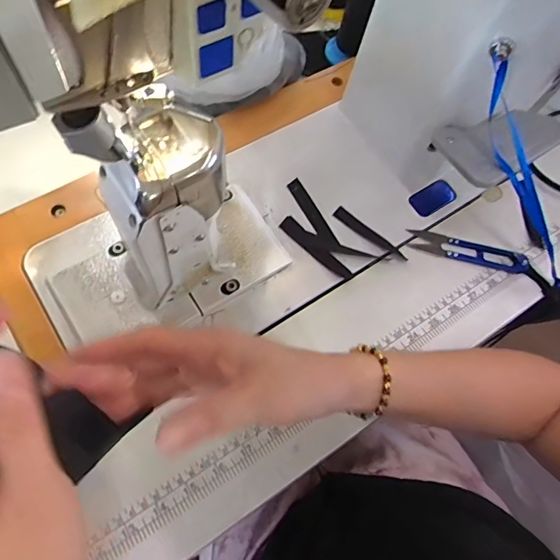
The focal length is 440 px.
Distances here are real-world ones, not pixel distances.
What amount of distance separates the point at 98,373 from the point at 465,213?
45.1 centimetres

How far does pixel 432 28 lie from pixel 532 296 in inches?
10.49

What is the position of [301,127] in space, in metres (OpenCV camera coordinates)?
(0.024, -0.170, 0.490)

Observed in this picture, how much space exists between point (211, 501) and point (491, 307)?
0.312 meters

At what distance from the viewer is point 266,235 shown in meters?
0.433

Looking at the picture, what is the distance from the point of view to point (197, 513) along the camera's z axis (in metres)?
0.338

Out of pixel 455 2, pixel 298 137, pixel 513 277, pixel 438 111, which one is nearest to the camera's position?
pixel 455 2

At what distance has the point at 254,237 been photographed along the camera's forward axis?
428mm

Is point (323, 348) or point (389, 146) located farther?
point (389, 146)

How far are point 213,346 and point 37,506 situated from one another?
0.099 meters

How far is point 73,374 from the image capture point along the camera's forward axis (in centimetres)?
19.7

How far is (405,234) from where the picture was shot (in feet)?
1.510

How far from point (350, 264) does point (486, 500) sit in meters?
0.333

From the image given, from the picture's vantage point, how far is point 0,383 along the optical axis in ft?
0.536

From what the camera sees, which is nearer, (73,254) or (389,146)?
(73,254)

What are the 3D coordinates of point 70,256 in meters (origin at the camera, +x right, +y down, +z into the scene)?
(-0.193, -0.021, 0.403)

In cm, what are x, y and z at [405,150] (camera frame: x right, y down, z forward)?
(13.2, -13.5, 45.9)

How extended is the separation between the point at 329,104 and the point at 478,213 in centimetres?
21.8

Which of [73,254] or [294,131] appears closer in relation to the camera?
[73,254]

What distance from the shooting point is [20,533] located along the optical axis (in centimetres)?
15.9

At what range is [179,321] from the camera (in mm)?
390

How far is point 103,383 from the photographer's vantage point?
0.204 meters

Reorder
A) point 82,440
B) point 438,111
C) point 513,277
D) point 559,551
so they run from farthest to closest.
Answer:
point 559,551, point 513,277, point 438,111, point 82,440
